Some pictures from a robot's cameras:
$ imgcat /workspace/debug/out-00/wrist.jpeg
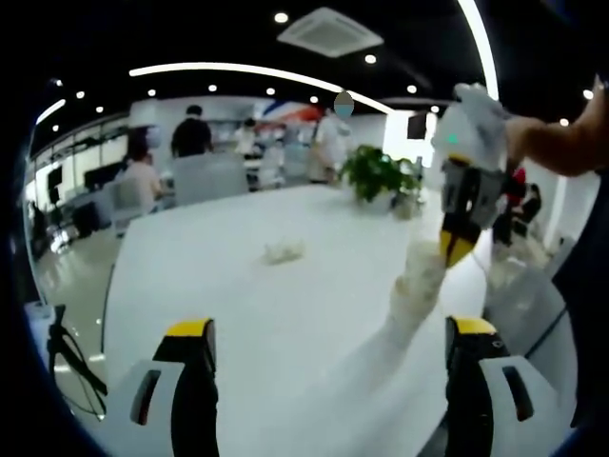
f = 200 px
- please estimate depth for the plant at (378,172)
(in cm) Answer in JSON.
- {"estimate_cm": 78.2}
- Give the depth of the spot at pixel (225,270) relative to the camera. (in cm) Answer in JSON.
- {"estimate_cm": 43.5}
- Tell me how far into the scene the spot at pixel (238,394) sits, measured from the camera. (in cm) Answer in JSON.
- {"estimate_cm": 18.3}
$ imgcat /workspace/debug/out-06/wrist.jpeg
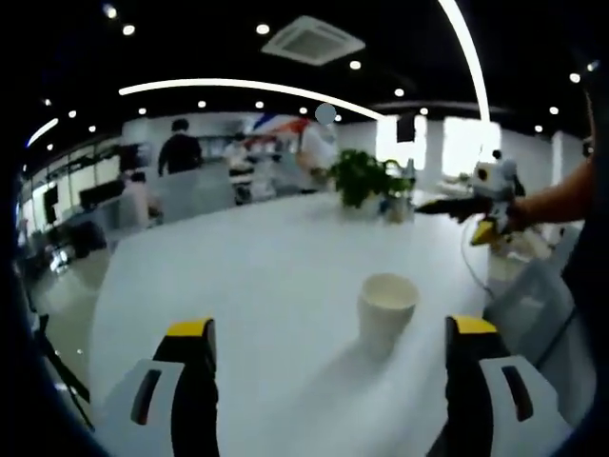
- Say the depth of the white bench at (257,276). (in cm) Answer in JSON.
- {"estimate_cm": 44.9}
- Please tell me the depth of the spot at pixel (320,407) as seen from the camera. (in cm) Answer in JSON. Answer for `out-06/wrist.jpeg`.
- {"estimate_cm": 17.6}
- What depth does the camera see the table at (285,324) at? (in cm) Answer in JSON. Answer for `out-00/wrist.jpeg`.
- {"estimate_cm": 31.6}
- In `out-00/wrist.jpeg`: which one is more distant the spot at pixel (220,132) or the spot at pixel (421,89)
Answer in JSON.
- {"estimate": "spot at pixel (220,132)"}
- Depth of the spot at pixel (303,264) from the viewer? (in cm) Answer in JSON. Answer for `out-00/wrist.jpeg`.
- {"estimate_cm": 49.2}
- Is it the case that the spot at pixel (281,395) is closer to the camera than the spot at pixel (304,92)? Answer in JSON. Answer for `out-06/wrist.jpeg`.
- {"estimate": true}
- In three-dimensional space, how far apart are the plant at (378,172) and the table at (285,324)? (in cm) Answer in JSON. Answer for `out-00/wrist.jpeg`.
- {"estimate_cm": 67.7}
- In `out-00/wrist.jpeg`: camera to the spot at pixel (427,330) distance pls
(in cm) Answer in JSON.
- {"estimate_cm": 30.5}
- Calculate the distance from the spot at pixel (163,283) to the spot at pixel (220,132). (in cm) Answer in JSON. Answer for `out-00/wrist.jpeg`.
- {"estimate_cm": 499.4}
